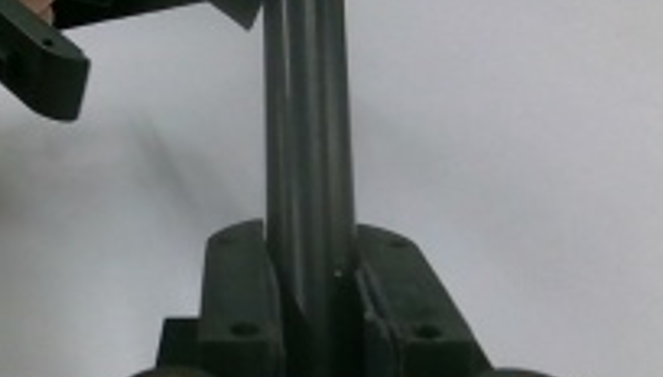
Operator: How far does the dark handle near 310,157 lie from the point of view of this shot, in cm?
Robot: 9 centimetres.
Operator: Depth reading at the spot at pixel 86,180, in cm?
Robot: 33 centimetres.
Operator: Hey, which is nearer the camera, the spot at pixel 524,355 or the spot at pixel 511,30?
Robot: The spot at pixel 524,355.
